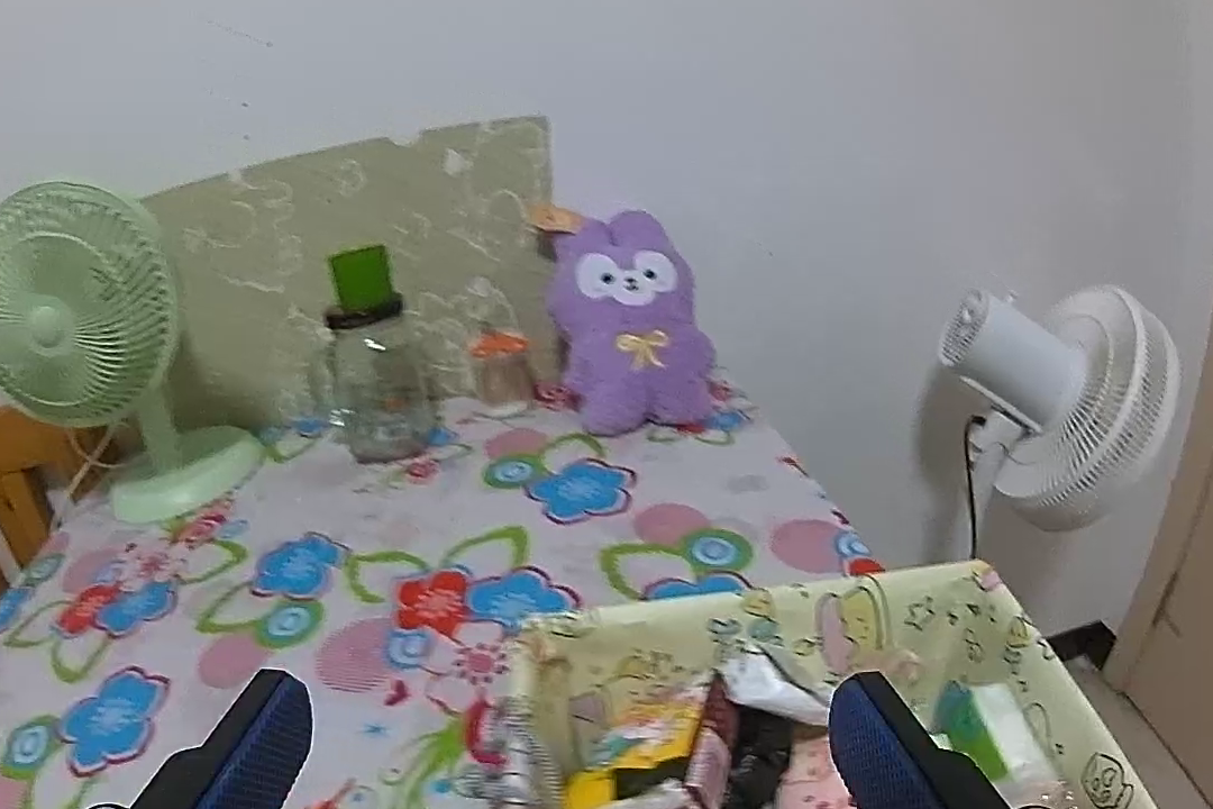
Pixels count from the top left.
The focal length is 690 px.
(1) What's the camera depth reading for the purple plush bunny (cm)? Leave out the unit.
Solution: 60.0
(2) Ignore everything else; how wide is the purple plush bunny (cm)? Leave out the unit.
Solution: 12.0
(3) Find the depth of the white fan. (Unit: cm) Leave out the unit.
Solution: 57.7
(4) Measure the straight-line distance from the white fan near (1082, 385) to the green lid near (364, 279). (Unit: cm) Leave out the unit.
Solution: 71.7
